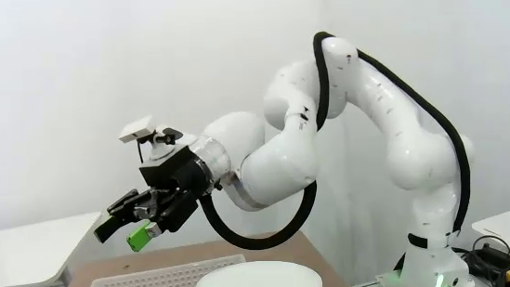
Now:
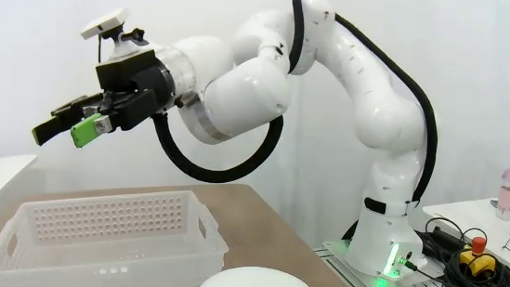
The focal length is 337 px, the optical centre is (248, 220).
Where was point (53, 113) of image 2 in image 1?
[110, 212]
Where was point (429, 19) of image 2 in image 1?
[457, 21]
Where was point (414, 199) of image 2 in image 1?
[455, 229]
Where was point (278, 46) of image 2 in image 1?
[302, 112]
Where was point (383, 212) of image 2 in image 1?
[425, 246]
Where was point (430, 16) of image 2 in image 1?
[457, 18]
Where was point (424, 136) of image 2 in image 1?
[456, 167]
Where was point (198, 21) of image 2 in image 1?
[233, 67]
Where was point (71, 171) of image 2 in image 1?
hidden
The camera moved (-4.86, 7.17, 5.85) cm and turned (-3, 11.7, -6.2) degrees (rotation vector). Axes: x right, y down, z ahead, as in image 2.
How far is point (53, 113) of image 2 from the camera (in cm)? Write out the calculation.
In image 1: (110, 212)
Lens distortion: too large to triangulate
Estimated depth: about 36.2 cm
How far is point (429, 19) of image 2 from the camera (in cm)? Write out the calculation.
In image 1: (457, 21)
Lens distortion: too large to triangulate
Estimated depth: about 132.3 cm
